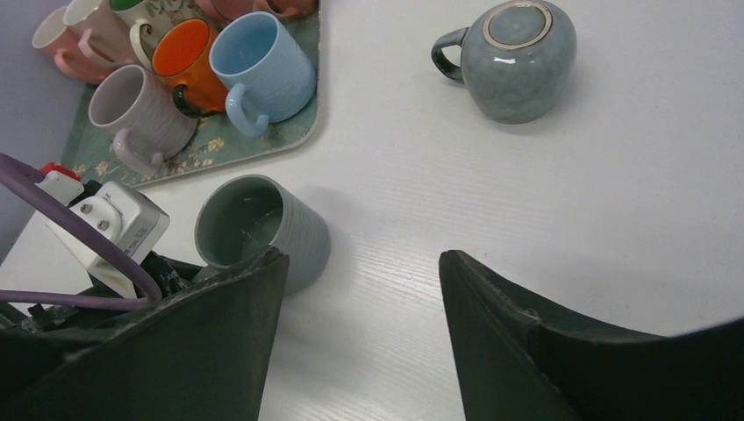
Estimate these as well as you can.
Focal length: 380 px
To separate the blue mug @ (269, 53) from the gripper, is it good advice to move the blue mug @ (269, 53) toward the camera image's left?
yes
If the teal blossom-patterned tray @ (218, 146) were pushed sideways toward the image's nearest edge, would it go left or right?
left
